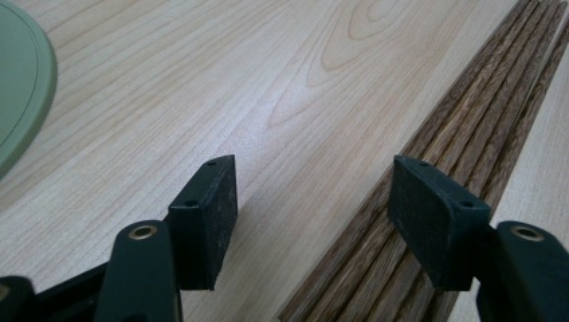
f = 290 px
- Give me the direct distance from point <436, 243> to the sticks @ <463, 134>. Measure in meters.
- 0.084 m
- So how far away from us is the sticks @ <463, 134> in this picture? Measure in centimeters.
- 13.2 cm
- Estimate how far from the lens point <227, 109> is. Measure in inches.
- 5.3 in
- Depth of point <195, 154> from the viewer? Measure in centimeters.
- 12.1 cm
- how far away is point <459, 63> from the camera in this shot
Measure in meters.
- 0.161 m
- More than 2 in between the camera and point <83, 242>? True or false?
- true
